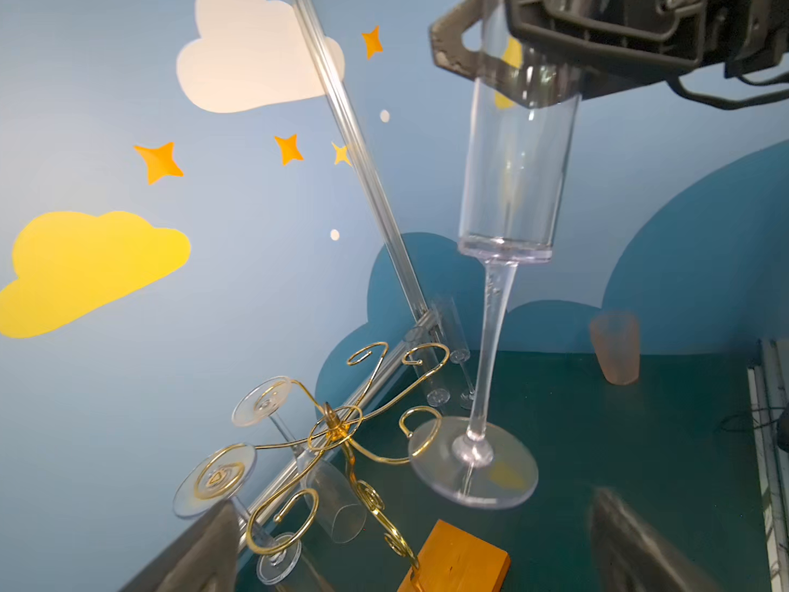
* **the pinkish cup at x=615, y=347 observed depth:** 0.65 meters
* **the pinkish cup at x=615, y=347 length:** 0.13 meters
